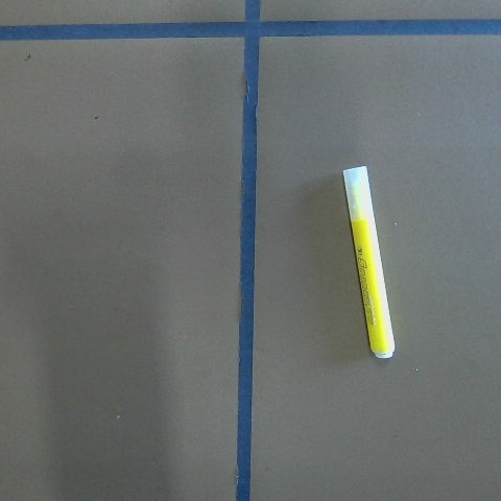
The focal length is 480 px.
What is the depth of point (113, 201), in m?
0.348
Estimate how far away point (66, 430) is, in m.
0.361
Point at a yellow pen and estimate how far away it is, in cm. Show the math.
Location: (356, 180)
Endpoints: (354, 168), (384, 357)
Size in pixels = √((384 - 354)² + (357 - 168)²) = 191 px
Real size ≈ 13.3 cm
Distance = focal length · real size / size in pixels = 480 · 13.3 / 191 = 33.4 cm
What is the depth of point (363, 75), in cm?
33.2
